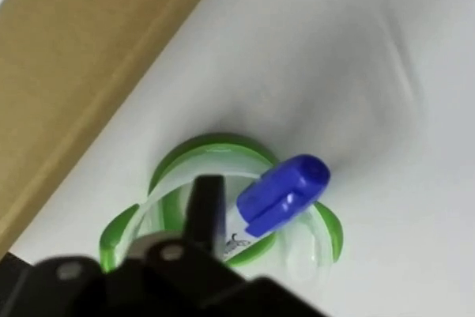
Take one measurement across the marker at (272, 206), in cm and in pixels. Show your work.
Actual size ≈ 1.9 cm
Edge pixels: (255, 182), (285, 224)
Size in the image = √((285 - 255)² + (224 - 182)²) = 52 px
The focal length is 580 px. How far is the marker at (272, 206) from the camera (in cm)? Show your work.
Depth = focal length · actual size / size in the image = 580 · 1.9 / 52 = 21.2 cm
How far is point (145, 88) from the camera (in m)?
0.289
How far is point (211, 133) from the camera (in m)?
0.300
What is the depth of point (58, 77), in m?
0.197
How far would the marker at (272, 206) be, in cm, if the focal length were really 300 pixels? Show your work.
Depth = focal length · actual size / size in the image = 300 · 1.9 / 52 = 11.0 cm
